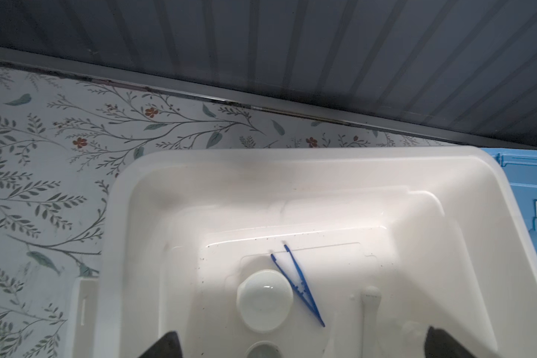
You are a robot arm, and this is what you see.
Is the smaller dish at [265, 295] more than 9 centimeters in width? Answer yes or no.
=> no
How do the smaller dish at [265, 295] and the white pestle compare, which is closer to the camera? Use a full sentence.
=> Comparing how far the smaller dish at [265, 295] and the white pestle are from the camera, the nearer is the smaller dish.
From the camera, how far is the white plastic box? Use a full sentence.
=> The distance between the lens and the white plastic box is 35.3 centimeters.
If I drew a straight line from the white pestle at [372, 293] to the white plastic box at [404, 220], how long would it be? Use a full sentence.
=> distance from the white pestle at [372, 293] to the white plastic box at [404, 220] is roughly 10.4 centimeters
